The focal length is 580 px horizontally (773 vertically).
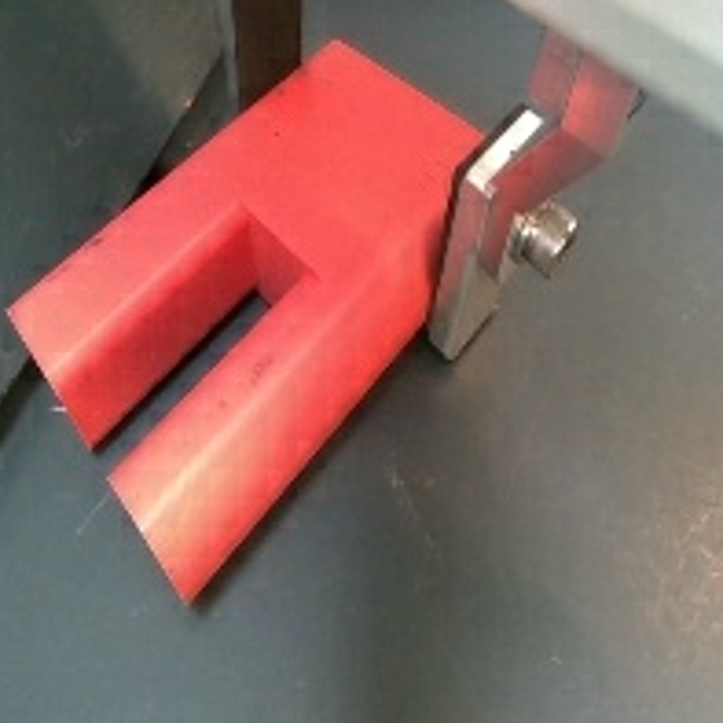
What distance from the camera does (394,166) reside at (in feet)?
0.470

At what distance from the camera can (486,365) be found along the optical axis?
137 mm

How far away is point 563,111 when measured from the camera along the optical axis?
0.108 meters

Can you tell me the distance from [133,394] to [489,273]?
0.086m

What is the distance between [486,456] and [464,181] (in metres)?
0.045

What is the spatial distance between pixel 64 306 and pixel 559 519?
0.111 metres

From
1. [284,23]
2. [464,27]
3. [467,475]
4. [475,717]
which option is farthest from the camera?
[464,27]

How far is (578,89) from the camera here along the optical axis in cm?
10.3

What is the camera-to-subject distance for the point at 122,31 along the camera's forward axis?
158 millimetres

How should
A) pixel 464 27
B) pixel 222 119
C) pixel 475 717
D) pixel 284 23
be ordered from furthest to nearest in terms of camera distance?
pixel 464 27
pixel 222 119
pixel 284 23
pixel 475 717

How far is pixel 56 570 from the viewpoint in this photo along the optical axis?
0.381ft

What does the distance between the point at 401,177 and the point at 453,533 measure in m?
0.064

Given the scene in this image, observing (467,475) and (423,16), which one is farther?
(423,16)

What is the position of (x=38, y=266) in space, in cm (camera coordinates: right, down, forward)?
(-7.9, -1.8, 13.4)

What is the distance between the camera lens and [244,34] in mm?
148

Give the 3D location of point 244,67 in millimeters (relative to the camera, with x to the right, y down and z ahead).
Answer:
(-33, -61, 155)

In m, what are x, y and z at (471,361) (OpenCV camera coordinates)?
(0.026, 0.000, 0.138)

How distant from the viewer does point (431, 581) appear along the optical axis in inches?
4.51

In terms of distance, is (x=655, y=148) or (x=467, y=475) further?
(x=655, y=148)

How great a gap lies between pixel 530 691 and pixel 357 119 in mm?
108

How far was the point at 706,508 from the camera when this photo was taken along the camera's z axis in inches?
4.76

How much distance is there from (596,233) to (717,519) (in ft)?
0.199

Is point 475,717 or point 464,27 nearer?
point 475,717
